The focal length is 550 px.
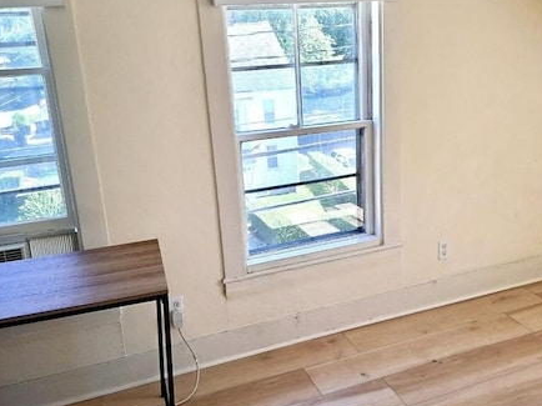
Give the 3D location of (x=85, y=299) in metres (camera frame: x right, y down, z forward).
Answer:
(-0.61, 0.32, 1.89)

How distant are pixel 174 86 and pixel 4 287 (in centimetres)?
104

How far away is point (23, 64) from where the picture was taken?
2287 mm

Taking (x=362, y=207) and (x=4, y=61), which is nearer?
(x=4, y=61)

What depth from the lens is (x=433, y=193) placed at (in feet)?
9.95

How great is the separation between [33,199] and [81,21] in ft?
2.52

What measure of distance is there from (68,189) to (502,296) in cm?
249

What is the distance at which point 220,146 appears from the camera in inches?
101

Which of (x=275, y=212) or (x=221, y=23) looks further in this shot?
(x=275, y=212)

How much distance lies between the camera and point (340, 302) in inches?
118

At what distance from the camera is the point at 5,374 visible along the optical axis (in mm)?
2531

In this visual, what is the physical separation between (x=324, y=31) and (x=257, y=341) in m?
1.60

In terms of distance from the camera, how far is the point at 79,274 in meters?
2.09

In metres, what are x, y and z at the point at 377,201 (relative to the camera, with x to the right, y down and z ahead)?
(0.58, -0.01, 2.94)

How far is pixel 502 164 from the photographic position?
314 cm

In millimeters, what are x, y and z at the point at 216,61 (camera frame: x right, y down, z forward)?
(-237, -624, 2464)

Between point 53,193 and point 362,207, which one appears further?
point 362,207

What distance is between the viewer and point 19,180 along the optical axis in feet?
7.89

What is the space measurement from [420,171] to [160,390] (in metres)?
1.72

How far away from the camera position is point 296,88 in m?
2.71

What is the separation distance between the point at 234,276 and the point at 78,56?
47.7 inches
